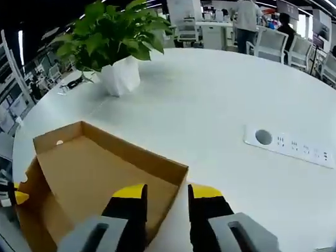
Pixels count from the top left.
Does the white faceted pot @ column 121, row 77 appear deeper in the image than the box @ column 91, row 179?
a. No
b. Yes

b

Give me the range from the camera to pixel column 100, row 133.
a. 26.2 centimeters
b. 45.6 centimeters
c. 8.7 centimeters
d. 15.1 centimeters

a

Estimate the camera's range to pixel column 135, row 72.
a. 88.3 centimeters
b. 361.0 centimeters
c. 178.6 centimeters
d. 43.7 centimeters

d

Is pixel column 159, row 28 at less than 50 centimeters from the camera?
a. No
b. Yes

b

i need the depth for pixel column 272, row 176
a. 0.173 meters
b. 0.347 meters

a

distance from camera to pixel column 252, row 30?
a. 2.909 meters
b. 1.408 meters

b

